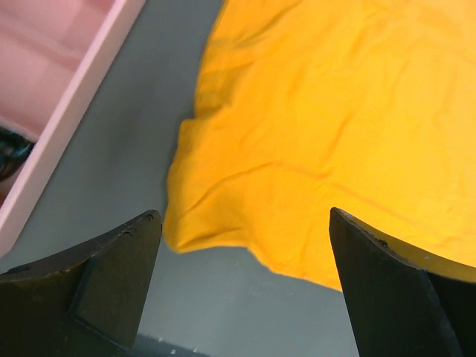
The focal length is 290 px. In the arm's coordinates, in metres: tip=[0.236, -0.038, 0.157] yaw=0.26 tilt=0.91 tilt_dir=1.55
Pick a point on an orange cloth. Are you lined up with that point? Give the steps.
Orange cloth: pixel (338, 103)
Going straight down, the gripper lands at: (196, 196)
Error right in the image ~ 0.158 m
Error up in the image ~ 0.101 m
Image right, in the arm's axes = (cos(yaw), sin(yaw)) = (cos(0.26), sin(0.26)) = (0.966, 0.257)
Image up, in the arm's axes = (-sin(yaw), cos(yaw)) = (-0.257, 0.966)
Move = error right * image right + error up * image up = 0.158 * (0.966, 0.257) + 0.101 * (-0.257, 0.966) = (0.127, 0.138) m
New position = tip + move = (0.236, -0.038) + (0.127, 0.138) = (0.363, 0.100) m
Distance to move = sqrt(0.127**2 + 0.138**2) = 0.188 m
Lined up (within 0.02 m)? 0.188 >= 0.02, so no
